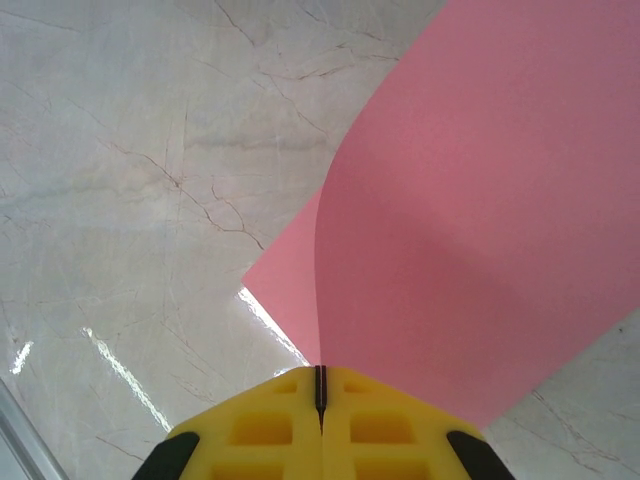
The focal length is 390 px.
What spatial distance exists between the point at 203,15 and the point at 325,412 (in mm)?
174

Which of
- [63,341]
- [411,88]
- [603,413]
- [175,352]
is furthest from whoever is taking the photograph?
[63,341]

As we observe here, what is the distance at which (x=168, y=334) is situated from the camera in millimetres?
172

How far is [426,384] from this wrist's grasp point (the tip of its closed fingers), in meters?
0.051

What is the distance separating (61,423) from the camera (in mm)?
195

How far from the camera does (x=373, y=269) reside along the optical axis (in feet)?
0.451

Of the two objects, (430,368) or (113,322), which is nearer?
(430,368)

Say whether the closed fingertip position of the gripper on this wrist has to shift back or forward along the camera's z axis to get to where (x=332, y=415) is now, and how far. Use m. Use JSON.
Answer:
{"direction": "back", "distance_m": 0.025}

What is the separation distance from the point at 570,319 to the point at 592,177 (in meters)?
0.042

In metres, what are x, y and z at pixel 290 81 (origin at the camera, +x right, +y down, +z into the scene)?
(-0.010, -0.063, 0.154)

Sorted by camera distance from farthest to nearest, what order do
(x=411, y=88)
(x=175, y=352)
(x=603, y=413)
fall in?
(x=175, y=352) → (x=411, y=88) → (x=603, y=413)

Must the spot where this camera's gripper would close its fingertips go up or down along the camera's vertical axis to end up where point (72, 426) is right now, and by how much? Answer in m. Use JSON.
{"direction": "down", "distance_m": 0.056}

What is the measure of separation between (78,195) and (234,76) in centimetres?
10.3

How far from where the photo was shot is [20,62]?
220mm

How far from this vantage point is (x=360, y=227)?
0.140m

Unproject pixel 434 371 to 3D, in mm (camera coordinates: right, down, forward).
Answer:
(39, 42, 127)

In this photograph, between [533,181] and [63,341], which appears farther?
[63,341]

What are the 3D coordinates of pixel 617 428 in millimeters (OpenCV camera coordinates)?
(85, 53, 110)

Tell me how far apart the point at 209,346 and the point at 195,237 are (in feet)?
0.152

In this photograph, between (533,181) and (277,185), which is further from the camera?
(277,185)

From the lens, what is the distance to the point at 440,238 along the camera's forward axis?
12.8 centimetres

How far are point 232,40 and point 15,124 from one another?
0.146m

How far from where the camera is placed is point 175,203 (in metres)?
0.173

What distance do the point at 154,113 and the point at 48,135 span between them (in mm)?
74

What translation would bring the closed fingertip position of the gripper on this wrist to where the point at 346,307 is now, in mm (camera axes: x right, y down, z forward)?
(10, -11, 48)

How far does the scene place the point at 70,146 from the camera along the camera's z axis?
202 mm

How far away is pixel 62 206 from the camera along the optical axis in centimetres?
20.2
